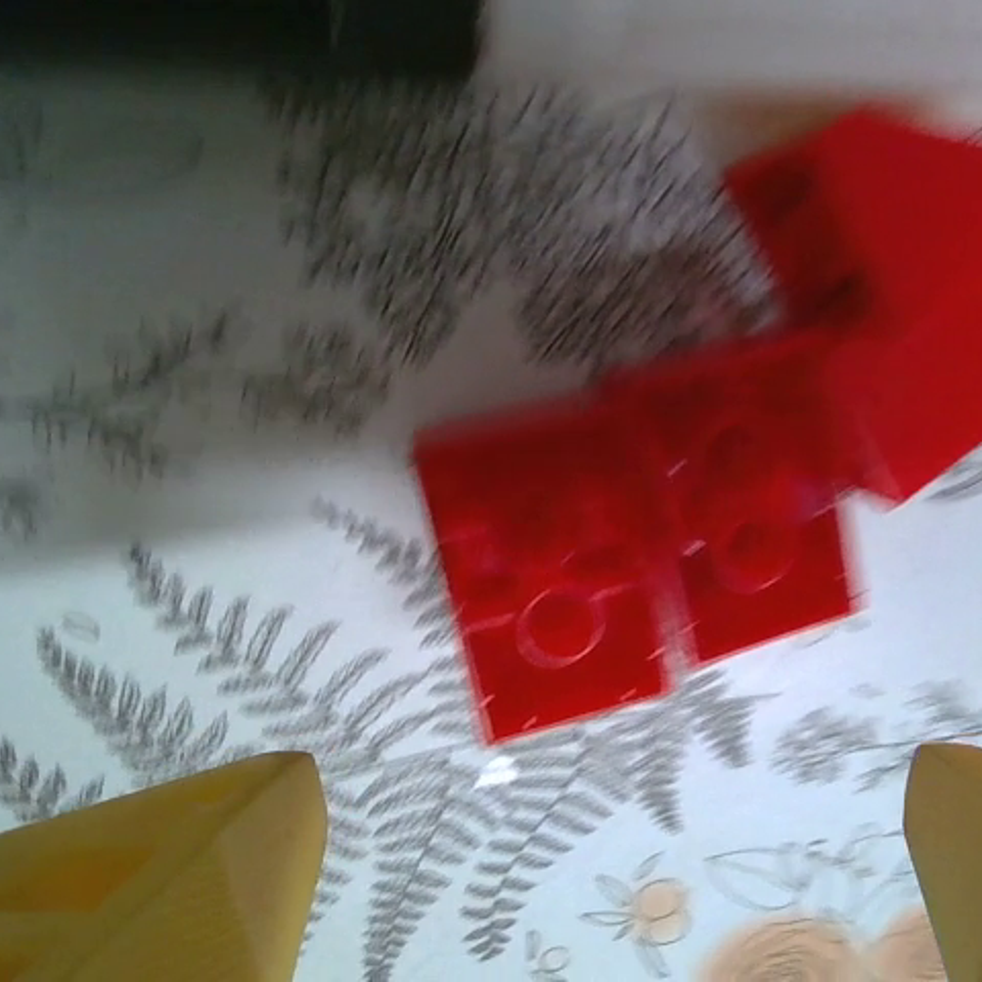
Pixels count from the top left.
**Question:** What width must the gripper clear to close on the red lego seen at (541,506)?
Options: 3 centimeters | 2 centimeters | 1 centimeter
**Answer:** 3 centimeters

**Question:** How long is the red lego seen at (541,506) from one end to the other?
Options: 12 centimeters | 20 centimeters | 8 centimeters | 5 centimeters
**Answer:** 5 centimeters

